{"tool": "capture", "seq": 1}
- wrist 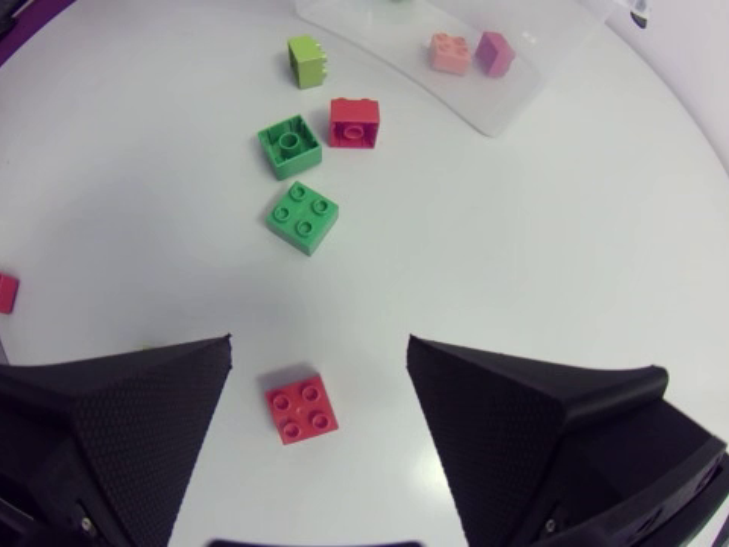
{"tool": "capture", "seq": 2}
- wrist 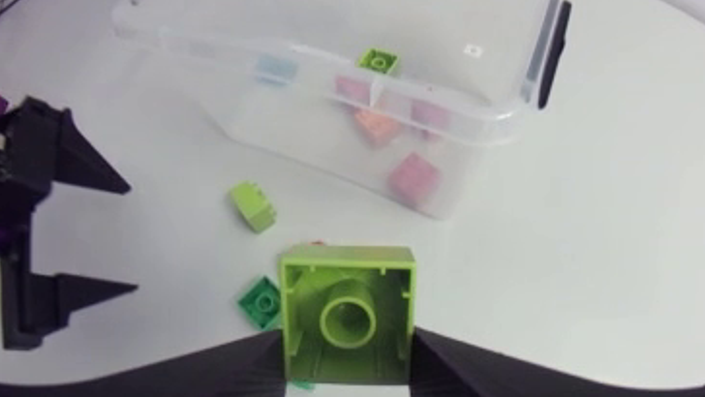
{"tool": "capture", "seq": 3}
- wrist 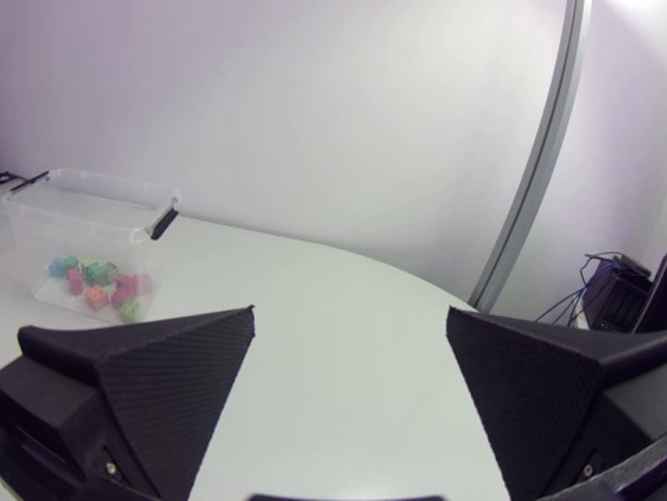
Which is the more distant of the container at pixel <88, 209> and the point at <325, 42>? the point at <325, 42>
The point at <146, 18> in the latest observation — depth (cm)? approx. 54.6 cm
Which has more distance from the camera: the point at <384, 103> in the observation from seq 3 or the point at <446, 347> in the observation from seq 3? the point at <384, 103> in the observation from seq 3
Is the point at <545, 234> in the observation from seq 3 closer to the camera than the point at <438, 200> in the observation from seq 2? nope
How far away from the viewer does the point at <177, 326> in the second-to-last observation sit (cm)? approx. 33.7 cm
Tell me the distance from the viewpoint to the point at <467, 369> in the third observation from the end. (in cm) approx. 7.7 cm
